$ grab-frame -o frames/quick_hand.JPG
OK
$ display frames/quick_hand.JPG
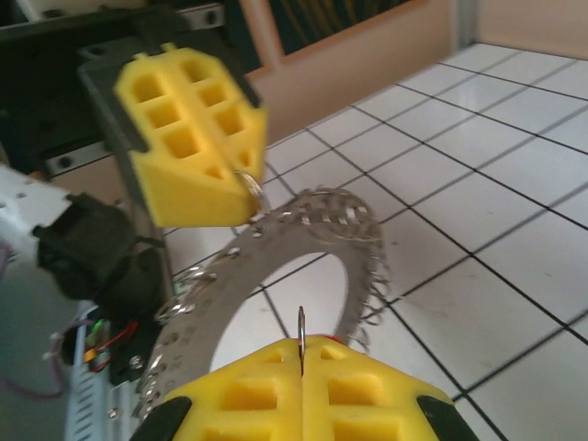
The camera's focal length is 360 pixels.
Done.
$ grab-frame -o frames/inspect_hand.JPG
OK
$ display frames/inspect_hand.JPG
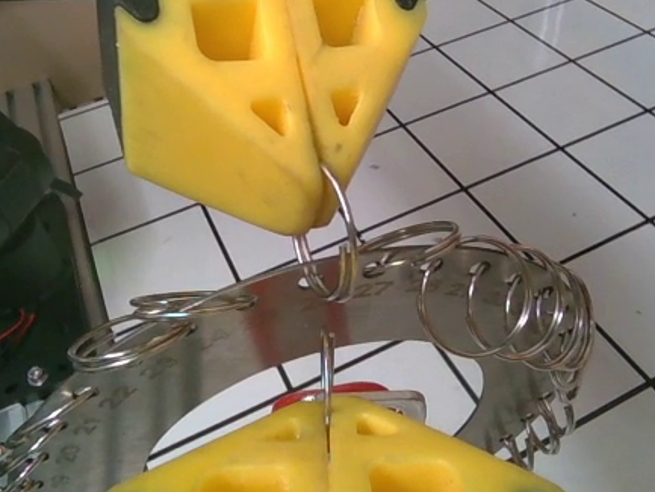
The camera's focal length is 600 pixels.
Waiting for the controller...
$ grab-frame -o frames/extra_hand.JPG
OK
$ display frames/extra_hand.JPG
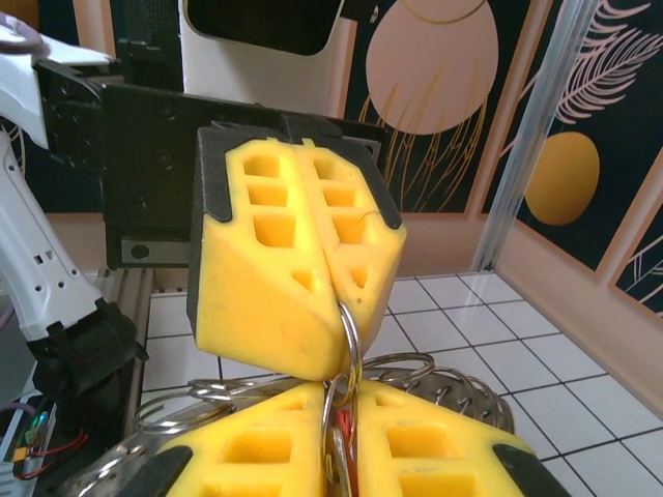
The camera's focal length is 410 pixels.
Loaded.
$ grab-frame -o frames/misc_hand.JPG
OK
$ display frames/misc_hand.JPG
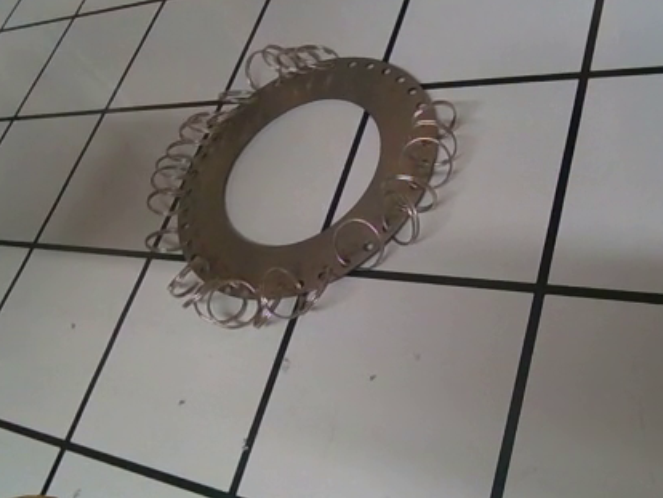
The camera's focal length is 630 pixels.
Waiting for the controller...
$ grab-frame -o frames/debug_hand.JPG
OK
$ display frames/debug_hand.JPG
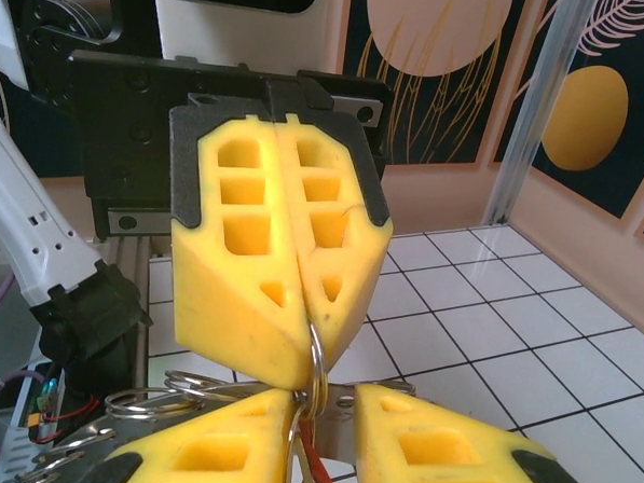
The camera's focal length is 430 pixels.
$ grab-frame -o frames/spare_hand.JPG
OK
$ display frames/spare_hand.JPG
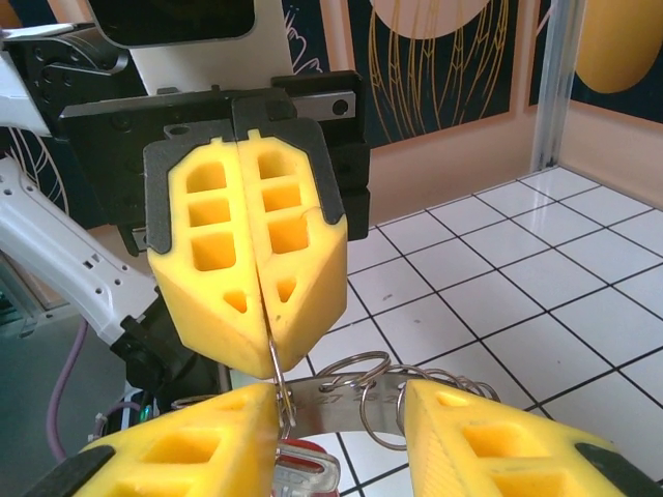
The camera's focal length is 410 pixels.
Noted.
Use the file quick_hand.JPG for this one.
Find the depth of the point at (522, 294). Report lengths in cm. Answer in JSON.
{"value_cm": 31.9}

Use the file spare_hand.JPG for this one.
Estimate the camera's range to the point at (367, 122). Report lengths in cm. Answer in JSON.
{"value_cm": 71.8}

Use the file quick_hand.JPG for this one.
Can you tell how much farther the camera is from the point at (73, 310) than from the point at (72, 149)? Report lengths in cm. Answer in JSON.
{"value_cm": 33.6}

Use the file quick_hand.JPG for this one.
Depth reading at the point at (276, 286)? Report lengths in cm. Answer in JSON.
{"value_cm": 41.1}

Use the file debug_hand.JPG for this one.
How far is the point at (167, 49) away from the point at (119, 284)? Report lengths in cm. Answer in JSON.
{"value_cm": 34.5}

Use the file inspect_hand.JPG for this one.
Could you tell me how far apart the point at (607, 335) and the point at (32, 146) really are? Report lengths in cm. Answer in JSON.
{"value_cm": 39.9}

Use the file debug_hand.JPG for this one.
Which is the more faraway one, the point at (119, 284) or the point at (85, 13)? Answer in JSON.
{"value": "point at (119, 284)"}

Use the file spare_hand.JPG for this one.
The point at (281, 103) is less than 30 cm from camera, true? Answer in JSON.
{"value": true}

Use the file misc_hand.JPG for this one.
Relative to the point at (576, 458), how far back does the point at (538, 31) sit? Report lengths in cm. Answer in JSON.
{"value_cm": 9.8}

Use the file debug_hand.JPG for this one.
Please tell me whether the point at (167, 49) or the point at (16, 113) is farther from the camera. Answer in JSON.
{"value": "point at (16, 113)"}

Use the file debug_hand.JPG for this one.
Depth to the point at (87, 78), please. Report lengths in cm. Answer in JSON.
{"value_cm": 11.1}

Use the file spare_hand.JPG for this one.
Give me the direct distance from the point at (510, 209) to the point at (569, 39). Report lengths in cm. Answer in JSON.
{"value_cm": 33.1}

